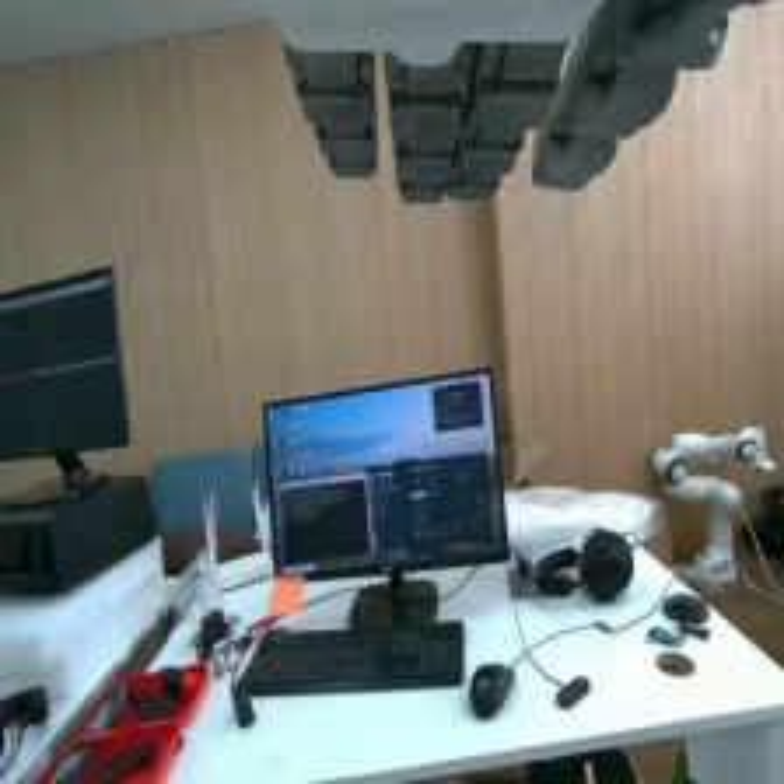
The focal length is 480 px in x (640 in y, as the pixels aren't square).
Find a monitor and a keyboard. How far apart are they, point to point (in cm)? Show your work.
Monitor: at (61, 362), depth ≈ 119.0 cm
Keyboard: at (407, 656), depth ≈ 92.9 cm
Gap across the image ≈ 96.8 cm
Depth gap = 119.0 − 92.9 = 26.1 cm
Distance = √(gap across the image² + depth gap²) = √(96.8² + 26.1²) = 100.3 cm
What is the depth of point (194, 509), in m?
2.46
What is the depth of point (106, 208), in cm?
281.5
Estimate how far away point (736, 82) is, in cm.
256.5
